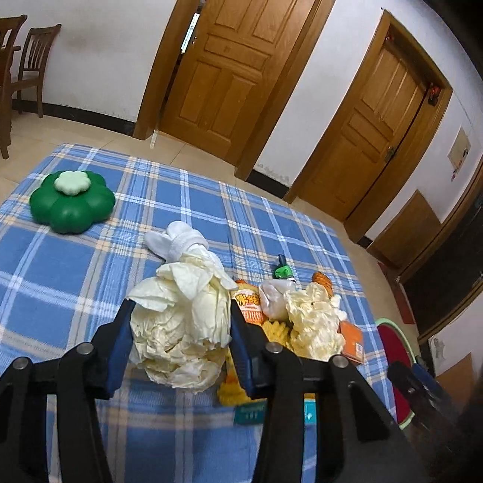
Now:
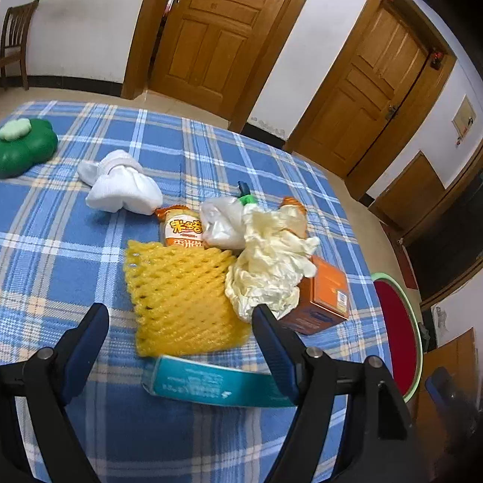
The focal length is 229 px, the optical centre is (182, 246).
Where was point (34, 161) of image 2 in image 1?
[93, 221]
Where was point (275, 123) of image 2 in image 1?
[280, 169]
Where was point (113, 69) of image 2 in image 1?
[127, 107]
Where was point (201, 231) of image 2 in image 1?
[260, 304]
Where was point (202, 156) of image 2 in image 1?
[241, 224]
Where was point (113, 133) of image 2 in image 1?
[162, 196]
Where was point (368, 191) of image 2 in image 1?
[367, 234]
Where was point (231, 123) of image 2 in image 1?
[238, 169]
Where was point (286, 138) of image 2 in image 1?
[290, 185]
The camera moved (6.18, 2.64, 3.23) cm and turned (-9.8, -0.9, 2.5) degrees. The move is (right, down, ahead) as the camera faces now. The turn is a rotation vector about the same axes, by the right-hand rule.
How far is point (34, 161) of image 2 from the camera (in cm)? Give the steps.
Same point in image 1: (93, 221)
Lens distortion: too large to triangulate
Estimated depth ≈ 18.7 cm
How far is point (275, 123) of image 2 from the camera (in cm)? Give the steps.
Same point in image 1: (280, 169)
Lens distortion: too large to triangulate
Estimated depth ≈ 144.6 cm
